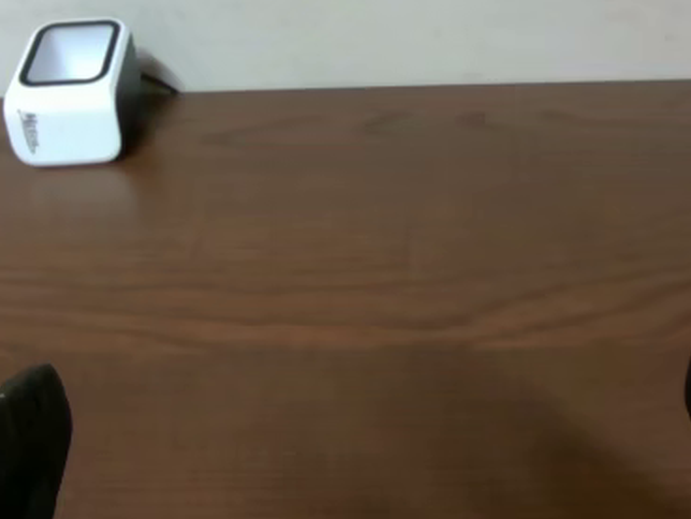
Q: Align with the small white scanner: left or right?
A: left
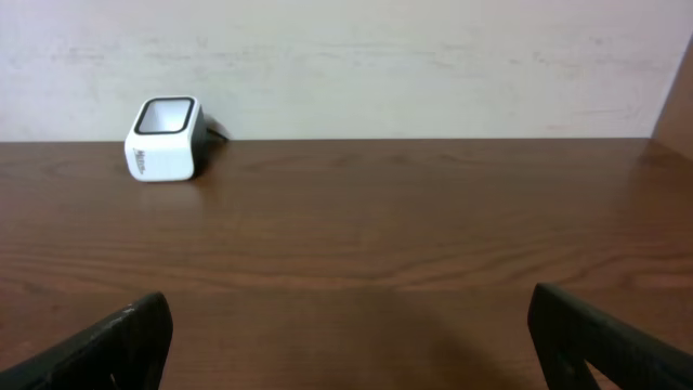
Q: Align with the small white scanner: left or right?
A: left
